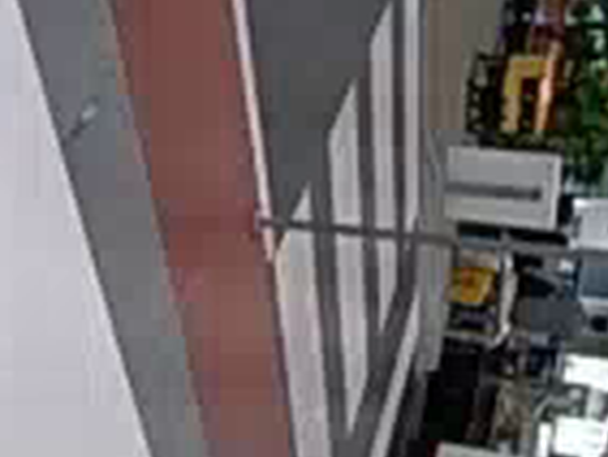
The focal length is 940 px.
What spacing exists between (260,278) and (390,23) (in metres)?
2.306

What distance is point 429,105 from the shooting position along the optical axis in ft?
22.760

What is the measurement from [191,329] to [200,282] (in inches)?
6.62

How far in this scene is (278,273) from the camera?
13.133ft

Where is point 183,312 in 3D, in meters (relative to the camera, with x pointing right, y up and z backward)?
(-0.406, -0.280, -3.063)

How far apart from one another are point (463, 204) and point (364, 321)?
2.066m

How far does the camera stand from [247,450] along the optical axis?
3.860 metres

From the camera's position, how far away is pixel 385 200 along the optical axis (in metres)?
5.886

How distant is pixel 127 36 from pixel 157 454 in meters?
1.326

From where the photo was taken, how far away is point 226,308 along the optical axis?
11.381 ft

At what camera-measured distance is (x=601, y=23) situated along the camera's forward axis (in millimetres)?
10920

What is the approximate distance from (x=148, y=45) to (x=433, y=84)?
14.995 ft

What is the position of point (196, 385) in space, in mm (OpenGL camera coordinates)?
(-385, -555, -3244)

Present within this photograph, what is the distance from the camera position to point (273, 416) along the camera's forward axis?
164.45 inches

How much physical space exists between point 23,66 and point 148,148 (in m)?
2.172

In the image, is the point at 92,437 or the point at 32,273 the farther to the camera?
the point at 92,437

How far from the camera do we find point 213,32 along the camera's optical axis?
3093mm

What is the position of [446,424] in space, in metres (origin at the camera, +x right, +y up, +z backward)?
(1.315, -1.873, -9.028)

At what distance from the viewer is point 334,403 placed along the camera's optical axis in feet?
17.270
